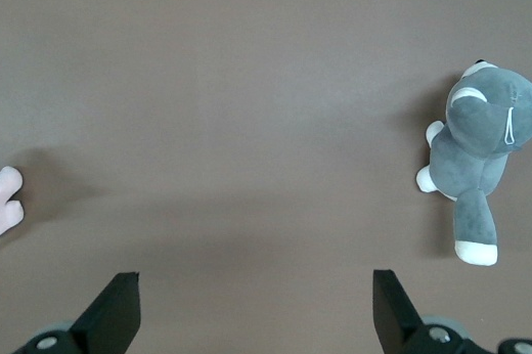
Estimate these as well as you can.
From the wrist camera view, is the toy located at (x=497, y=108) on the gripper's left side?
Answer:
no
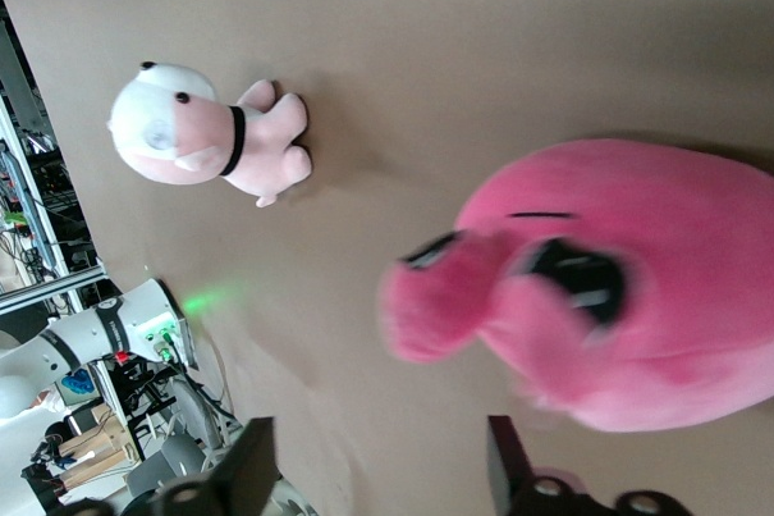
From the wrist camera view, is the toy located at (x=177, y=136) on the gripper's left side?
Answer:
yes
